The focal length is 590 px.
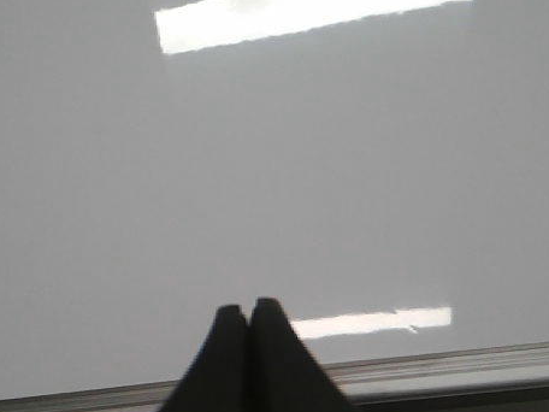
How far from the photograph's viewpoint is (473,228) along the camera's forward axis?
32.7 centimetres

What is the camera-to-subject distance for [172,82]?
1.184ft

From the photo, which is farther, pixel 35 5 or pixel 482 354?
pixel 35 5

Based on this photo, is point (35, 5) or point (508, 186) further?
point (35, 5)

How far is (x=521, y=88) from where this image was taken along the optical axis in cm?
34.0

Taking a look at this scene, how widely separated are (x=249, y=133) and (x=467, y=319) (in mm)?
158

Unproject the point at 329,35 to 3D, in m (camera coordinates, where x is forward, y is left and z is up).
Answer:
(0.356, -0.033, 0.103)

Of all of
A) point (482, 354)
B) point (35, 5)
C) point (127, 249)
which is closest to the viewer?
point (482, 354)

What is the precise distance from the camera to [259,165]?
1.133 feet

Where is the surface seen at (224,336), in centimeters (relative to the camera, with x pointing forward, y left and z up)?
(9.8, 0.8, -2.2)

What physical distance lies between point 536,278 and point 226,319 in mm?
260

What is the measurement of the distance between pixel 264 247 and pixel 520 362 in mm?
144

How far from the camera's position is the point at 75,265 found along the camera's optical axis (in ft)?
1.129

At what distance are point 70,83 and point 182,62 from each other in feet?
0.240

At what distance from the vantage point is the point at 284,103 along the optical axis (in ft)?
1.153

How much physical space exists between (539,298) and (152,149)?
230mm

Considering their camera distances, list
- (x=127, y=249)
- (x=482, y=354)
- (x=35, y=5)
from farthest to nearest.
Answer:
(x=35, y=5), (x=127, y=249), (x=482, y=354)

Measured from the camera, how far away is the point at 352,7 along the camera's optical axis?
35.8 centimetres

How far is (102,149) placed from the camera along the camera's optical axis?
35.7 cm

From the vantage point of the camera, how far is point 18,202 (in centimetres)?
35.6

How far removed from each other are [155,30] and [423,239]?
0.678 feet

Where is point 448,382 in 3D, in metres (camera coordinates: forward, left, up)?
(0.309, -0.088, -0.089)
